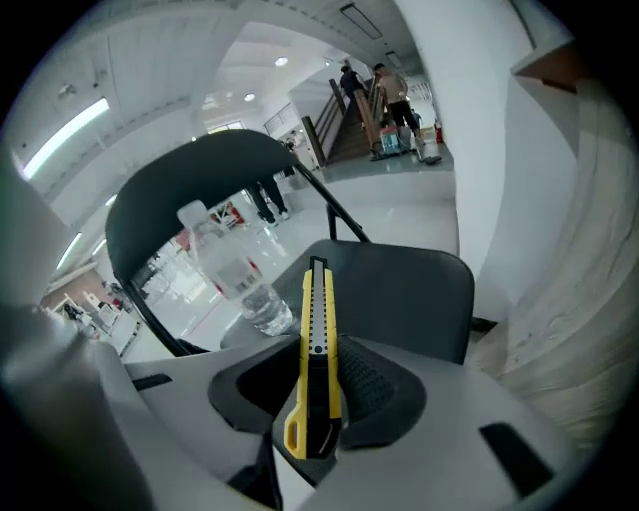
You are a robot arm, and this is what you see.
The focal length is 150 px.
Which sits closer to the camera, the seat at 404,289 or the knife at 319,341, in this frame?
The knife is closer to the camera.

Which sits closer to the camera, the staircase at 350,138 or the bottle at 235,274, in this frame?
The bottle is closer to the camera.

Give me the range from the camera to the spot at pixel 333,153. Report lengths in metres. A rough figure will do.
Maybe 3.52 metres.

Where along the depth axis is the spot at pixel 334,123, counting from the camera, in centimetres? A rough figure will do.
Roughly 348 centimetres from the viewpoint.

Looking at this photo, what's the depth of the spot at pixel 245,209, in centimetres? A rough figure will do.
Maybe 347 centimetres.

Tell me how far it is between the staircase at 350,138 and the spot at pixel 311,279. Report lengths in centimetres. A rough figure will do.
Roughly 438 centimetres in a straight line.

